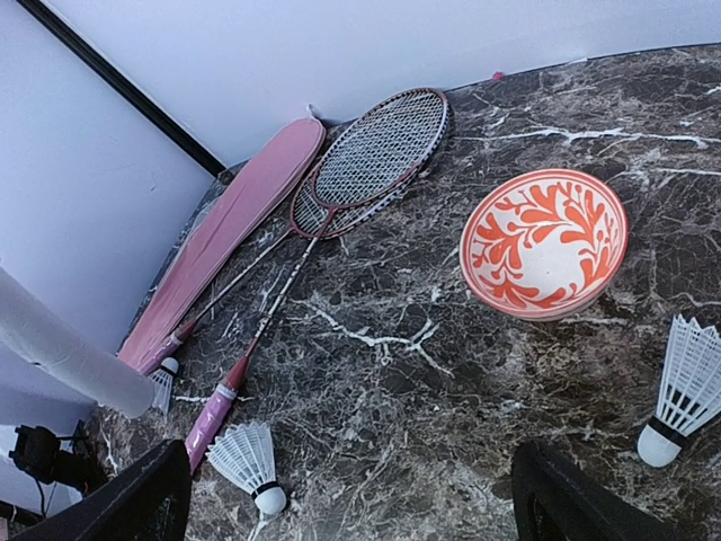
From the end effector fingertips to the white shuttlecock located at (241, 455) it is 24.5 cm.
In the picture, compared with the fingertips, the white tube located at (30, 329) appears higher.
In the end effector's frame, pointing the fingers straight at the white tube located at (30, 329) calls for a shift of 33.3 cm to the left and 9.9 cm down.
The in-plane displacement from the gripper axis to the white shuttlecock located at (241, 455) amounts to 9.3 cm to the left and 18.1 cm down.
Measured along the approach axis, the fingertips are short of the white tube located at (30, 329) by 18.5 cm.
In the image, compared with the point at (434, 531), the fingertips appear higher.
